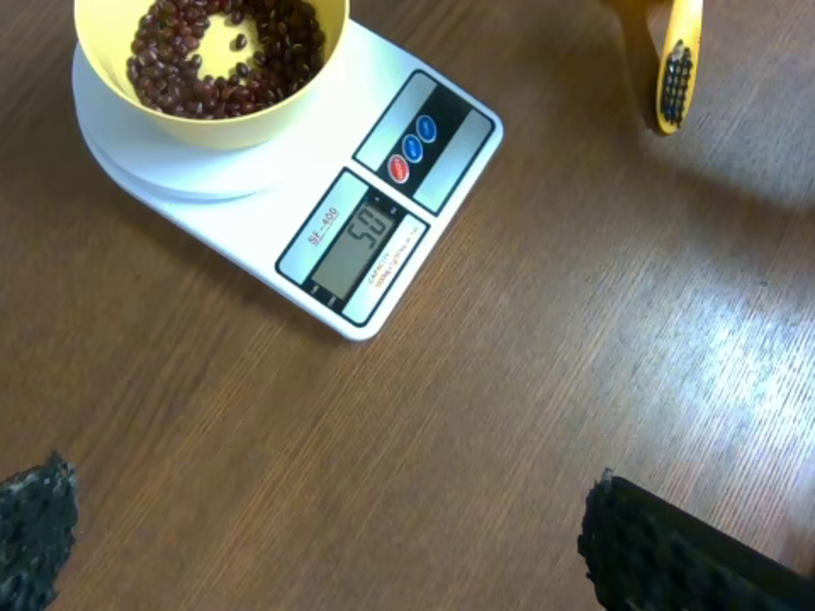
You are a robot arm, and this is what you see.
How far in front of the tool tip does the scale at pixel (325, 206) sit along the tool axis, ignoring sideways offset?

Roughly 21.1 centimetres

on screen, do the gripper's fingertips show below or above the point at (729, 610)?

Above

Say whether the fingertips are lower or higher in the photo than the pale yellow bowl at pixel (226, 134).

Lower

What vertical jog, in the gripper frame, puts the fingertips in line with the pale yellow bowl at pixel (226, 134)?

3.4 centimetres up

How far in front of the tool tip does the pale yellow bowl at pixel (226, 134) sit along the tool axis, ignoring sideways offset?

Roughly 18.0 centimetres

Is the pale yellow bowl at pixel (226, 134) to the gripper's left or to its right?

Left

